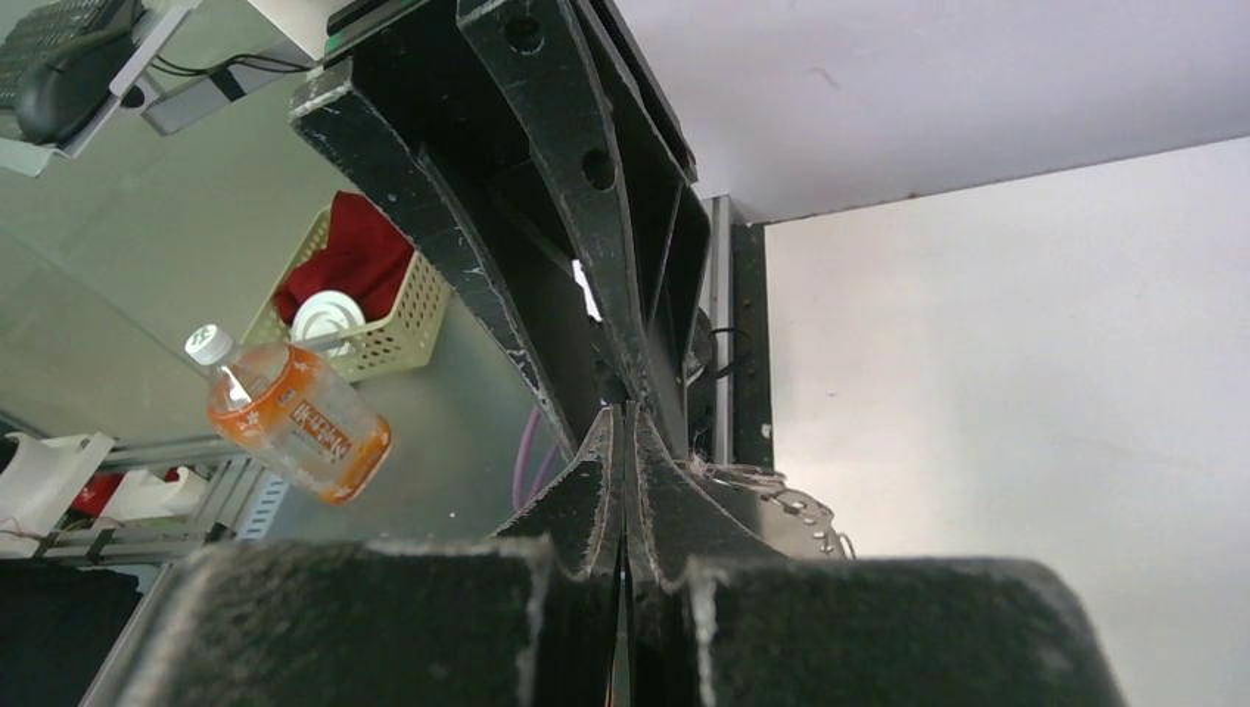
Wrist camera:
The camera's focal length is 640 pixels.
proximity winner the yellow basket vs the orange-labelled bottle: The orange-labelled bottle.
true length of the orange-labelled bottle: 19 cm.
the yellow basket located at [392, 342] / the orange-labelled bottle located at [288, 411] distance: 16 cm.
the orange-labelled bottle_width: 10 cm.
